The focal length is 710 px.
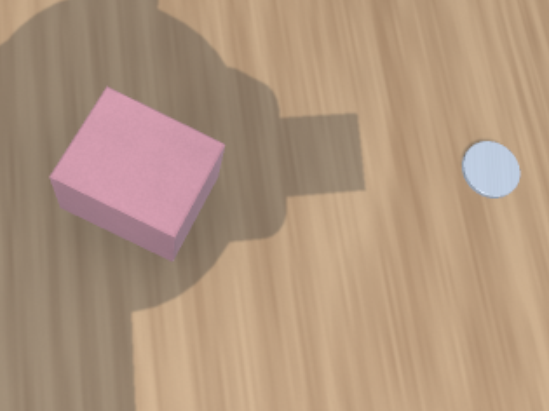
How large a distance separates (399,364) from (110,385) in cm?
7.9

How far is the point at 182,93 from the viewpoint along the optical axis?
0.706 ft

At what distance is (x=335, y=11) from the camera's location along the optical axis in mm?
235

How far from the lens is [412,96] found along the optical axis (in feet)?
0.748

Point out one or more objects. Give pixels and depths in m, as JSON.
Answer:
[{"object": "coin", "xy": [490, 169], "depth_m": 0.221}, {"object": "block", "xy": [138, 173], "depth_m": 0.179}]

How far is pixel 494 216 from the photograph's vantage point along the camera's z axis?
218 millimetres

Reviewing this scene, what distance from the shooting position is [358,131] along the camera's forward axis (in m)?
0.221

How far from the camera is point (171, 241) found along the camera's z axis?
17.9cm

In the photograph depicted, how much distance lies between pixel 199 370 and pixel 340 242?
5.5 cm

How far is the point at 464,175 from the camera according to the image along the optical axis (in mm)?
220

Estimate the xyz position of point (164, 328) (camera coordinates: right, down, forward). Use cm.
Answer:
(-3.0, 3.3, 19.0)

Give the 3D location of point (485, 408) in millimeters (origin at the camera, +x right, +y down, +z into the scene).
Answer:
(60, 57, 196)

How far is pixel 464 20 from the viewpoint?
0.242 m
